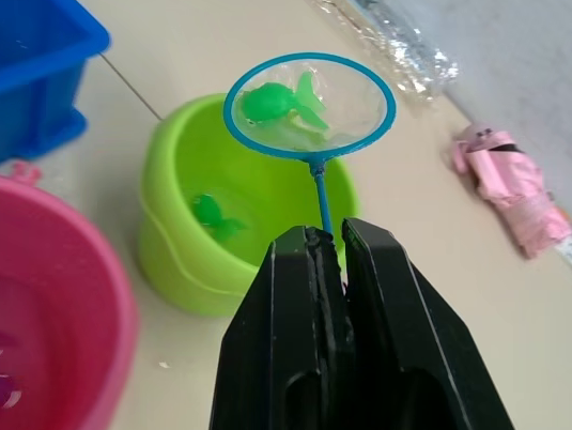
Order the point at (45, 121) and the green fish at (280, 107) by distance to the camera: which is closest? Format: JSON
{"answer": "green fish at (280, 107)"}

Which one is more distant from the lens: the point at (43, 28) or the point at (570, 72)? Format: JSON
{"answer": "point at (570, 72)"}

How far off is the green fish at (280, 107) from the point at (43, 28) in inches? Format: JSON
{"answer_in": 6.3}

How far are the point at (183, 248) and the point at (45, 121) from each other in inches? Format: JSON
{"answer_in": 5.0}

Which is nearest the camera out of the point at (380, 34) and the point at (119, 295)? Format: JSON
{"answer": "point at (119, 295)"}

